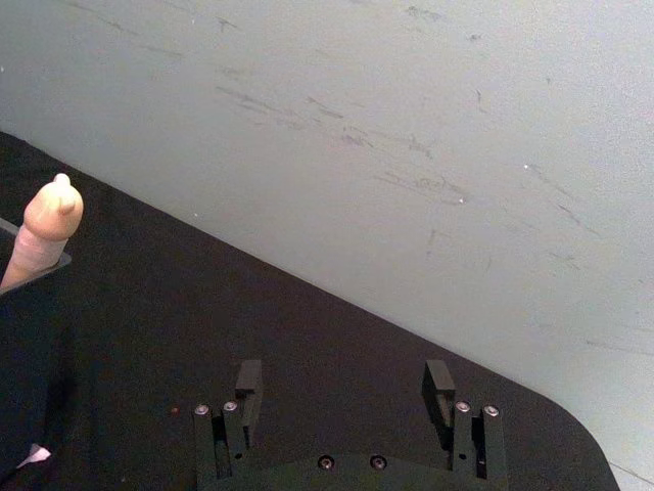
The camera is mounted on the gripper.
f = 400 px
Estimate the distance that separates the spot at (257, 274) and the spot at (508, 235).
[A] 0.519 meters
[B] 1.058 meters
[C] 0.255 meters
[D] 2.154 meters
C
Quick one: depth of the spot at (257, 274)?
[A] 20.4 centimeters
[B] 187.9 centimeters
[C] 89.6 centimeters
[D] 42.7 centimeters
D
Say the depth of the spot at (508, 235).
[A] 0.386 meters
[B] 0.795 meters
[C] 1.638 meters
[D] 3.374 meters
A
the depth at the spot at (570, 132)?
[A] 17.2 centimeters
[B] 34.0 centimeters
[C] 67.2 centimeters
B
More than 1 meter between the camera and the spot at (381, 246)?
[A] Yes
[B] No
B
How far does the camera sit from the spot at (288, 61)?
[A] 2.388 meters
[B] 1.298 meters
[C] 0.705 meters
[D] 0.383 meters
D
